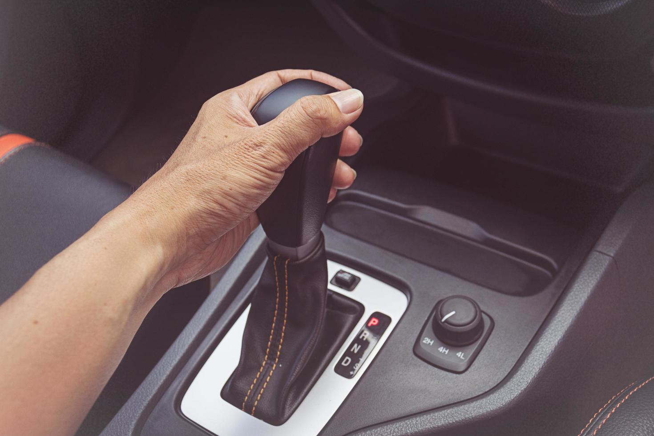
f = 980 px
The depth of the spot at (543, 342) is 24.2 inches.
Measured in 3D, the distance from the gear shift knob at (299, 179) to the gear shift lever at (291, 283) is 2.8 inches.
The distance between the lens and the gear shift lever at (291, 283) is 23.9 inches.
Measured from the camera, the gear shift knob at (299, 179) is 22.6 inches away.
